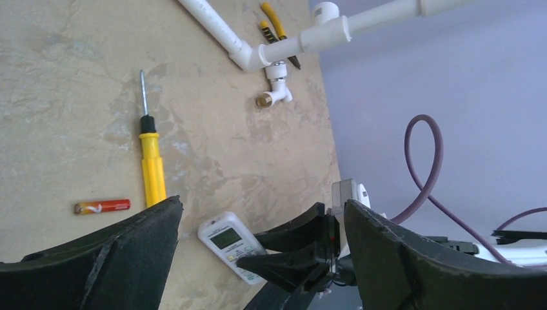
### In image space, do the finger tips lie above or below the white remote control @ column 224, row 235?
above

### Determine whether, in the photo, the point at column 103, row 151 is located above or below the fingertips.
above

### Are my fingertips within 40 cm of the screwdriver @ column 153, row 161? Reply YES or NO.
YES

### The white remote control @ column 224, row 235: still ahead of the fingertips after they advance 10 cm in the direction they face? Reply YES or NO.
NO

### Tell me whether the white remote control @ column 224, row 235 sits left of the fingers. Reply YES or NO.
YES

